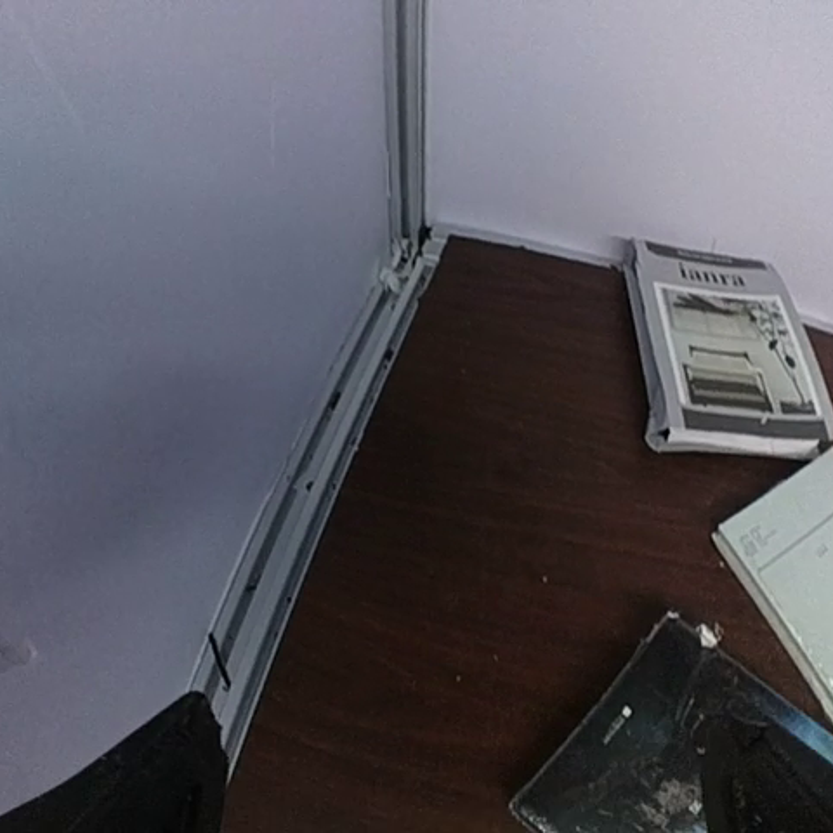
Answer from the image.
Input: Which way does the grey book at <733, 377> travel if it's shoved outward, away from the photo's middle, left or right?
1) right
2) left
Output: 1
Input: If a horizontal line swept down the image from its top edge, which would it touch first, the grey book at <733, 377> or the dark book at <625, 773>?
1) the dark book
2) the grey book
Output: 2
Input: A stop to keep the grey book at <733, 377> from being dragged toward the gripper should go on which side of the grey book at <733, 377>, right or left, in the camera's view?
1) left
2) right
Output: 1
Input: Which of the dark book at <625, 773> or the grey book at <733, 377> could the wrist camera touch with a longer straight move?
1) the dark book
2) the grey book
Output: 2
